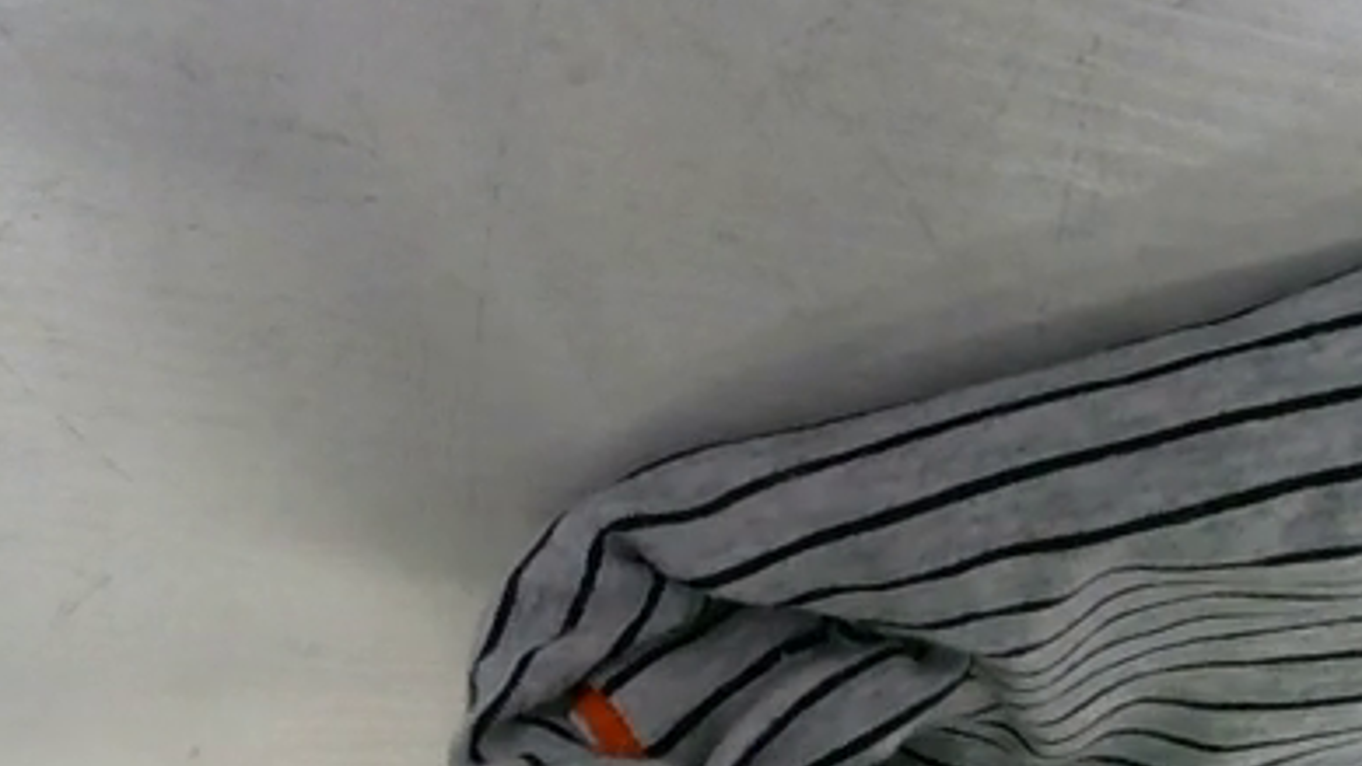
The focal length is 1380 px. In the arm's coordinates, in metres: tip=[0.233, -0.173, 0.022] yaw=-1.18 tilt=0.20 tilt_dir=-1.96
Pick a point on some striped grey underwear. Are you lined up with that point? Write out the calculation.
Striped grey underwear: pixel (1227, 550)
Where the gripper would land: (708, 629)
Gap right in the picture ≈ 0.044 m
Gap up in the picture ≈ 0.036 m
Picture right, in the arm's axes = (cos(yaw), sin(yaw)) = (cos(-1.18), sin(-1.18)) = (0.381, -0.925)
Picture up, in the arm's axes = (-sin(yaw), cos(yaw)) = (0.925, 0.381)
Move = gap right × picture right + gap up × picture up = 0.044 × (0.381, -0.925) + 0.036 × (0.925, 0.381) = (0.050, -0.027) m
Target = tip + move = (0.233, -0.173) + (0.050, -0.027) = (0.283, -0.200) m
Length of the move = √(0.050² + (-0.027)²) = 0.057 m
Lined up (within 0.02 m)? 0.057 ≥ 0.02, so no
